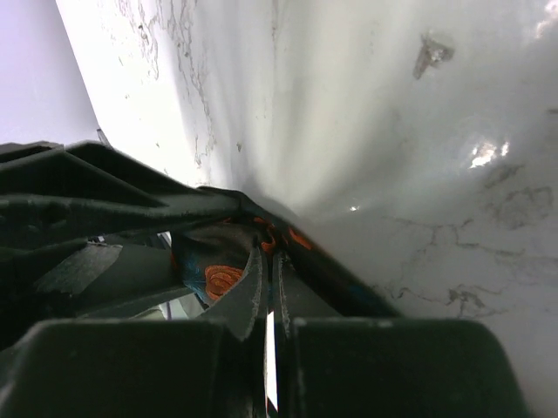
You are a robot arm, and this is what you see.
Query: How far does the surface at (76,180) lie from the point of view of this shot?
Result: Maybe 14.5 cm.
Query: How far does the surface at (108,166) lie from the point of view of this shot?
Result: Maybe 16.4 cm.
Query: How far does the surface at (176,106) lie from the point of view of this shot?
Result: Maybe 21.5 cm.
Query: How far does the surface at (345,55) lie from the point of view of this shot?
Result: Maybe 8.6 cm.
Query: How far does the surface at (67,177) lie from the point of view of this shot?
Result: Maybe 14.4 cm.
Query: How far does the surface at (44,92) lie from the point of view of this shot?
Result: Maybe 61.7 cm.
